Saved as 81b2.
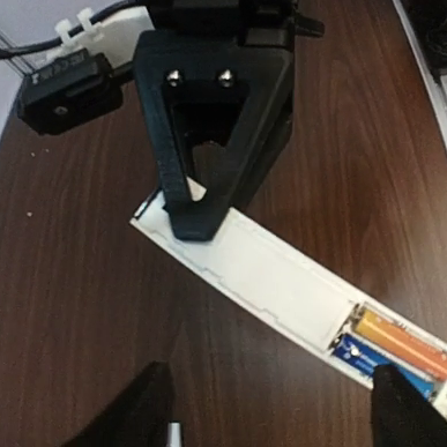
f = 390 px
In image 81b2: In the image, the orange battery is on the right.
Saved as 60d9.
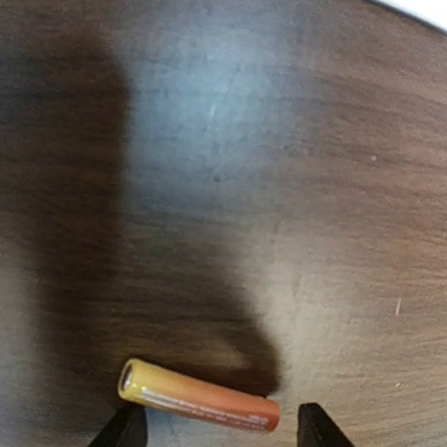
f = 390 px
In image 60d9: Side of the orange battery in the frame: left.
